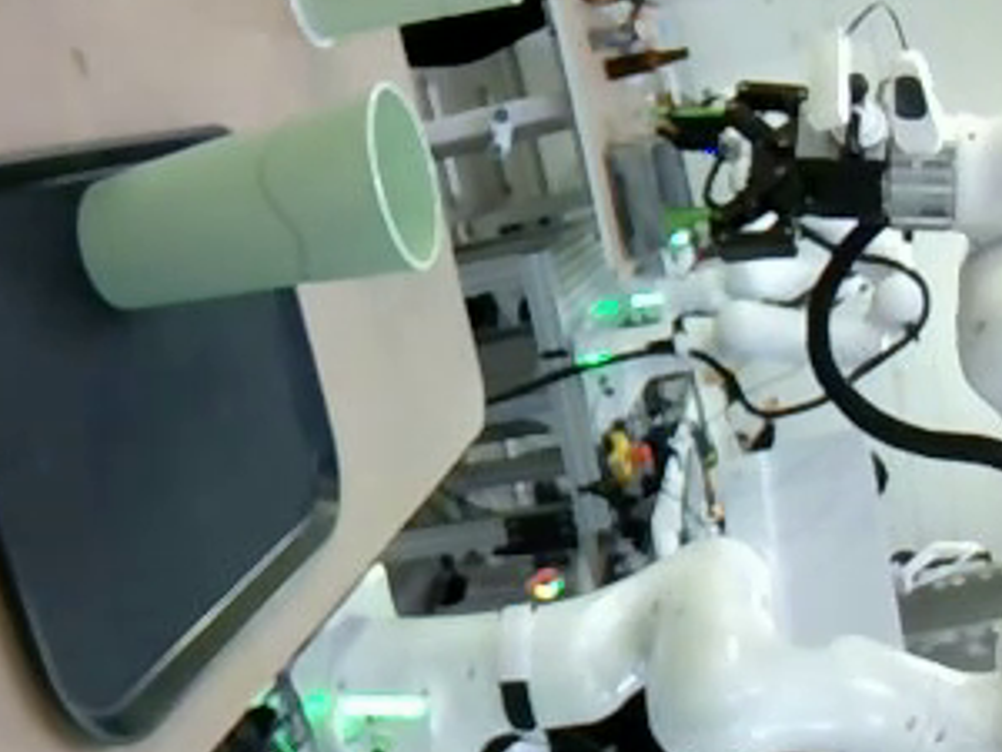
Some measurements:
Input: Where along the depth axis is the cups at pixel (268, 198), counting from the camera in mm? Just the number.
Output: 522
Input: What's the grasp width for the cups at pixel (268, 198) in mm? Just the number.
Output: 73
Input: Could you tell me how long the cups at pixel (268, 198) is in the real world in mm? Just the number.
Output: 176
